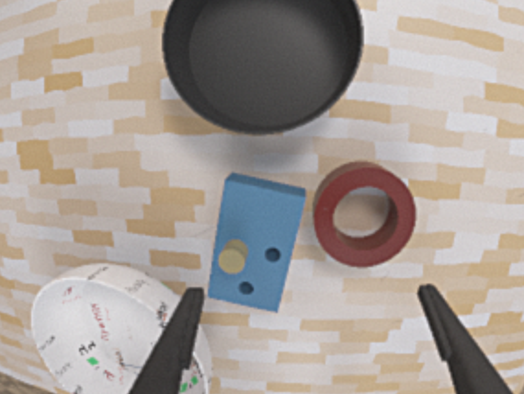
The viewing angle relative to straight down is 16°.
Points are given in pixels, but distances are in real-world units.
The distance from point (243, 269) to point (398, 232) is 7.9 cm.
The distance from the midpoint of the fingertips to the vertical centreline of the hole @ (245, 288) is 4.4 cm.
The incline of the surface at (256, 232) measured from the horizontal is 0°.
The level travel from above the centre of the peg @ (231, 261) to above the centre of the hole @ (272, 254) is 1.8 cm.
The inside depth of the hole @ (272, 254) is 1.5 cm.
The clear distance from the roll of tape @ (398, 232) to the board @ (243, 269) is 0.5 cm.
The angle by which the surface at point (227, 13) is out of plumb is 90°.
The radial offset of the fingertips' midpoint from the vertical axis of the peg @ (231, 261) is 3.7 cm.
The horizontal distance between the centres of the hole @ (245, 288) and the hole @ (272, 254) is 2.4 cm.
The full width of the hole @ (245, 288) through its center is 0.8 cm.
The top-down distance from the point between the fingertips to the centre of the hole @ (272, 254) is 2.1 cm.
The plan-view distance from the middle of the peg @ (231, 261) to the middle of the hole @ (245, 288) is 2.1 cm.
